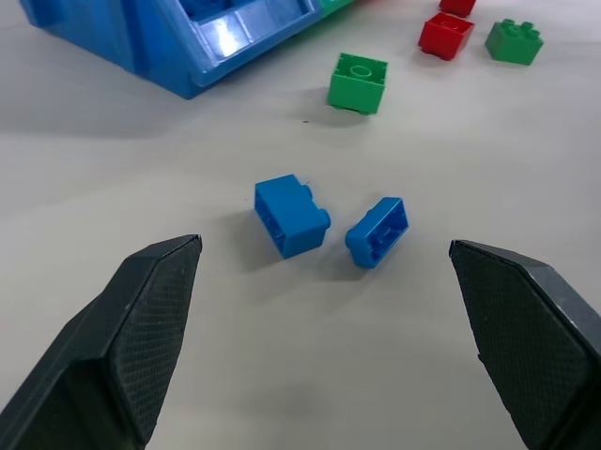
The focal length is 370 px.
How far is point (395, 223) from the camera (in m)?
0.166
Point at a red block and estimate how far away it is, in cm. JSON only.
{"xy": [445, 35], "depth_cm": 29.1}
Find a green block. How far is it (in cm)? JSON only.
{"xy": [512, 42], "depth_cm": 29.5}
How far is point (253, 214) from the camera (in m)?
0.173
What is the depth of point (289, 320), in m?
0.140
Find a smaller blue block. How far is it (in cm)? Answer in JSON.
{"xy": [372, 238], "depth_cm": 15.7}
